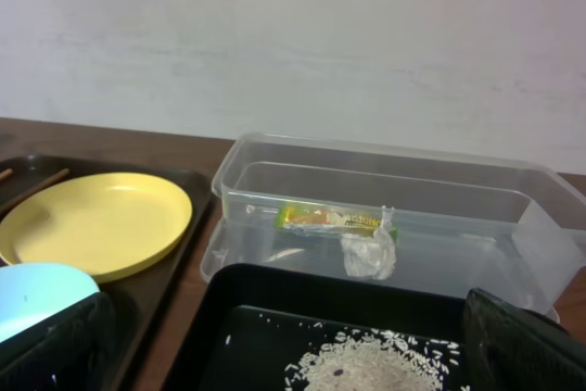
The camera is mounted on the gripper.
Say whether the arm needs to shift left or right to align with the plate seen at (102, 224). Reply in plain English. To line up with the plate seen at (102, 224), the gripper must shift left.
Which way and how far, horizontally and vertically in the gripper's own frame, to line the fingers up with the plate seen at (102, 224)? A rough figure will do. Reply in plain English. The alignment correction needed for the plate seen at (102, 224) in the gripper frame is 19 cm left and 12 cm down.
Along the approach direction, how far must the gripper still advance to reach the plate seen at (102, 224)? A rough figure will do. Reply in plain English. The along-axis distance from the fingertips to the plate seen at (102, 224) works out to 26 cm.
